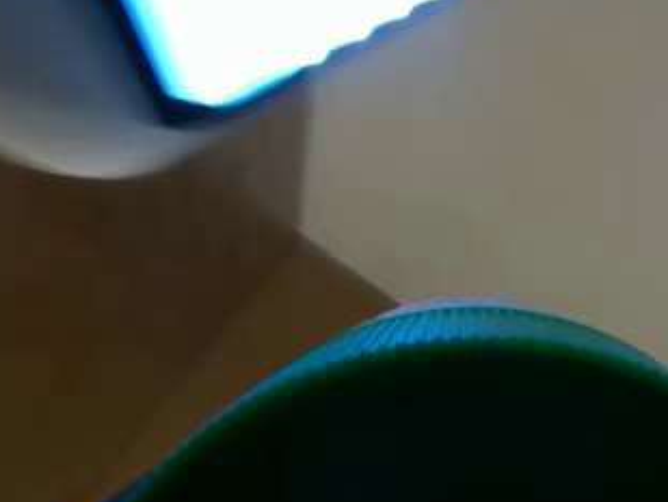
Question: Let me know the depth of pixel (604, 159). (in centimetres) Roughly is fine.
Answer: 33 centimetres

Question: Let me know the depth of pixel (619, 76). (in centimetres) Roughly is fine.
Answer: 28 centimetres

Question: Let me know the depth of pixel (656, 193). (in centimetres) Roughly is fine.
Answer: 33 centimetres

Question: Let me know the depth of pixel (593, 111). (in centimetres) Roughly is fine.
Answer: 31 centimetres

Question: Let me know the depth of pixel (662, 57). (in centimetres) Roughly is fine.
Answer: 25 centimetres

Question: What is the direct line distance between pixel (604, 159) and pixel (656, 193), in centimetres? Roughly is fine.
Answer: 3 centimetres

